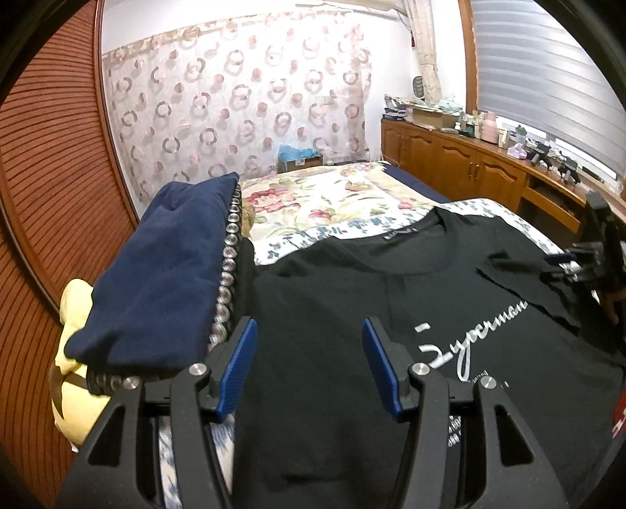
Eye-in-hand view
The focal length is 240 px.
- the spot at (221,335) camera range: 159mm
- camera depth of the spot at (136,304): 155mm
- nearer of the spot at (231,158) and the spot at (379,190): The spot at (379,190)
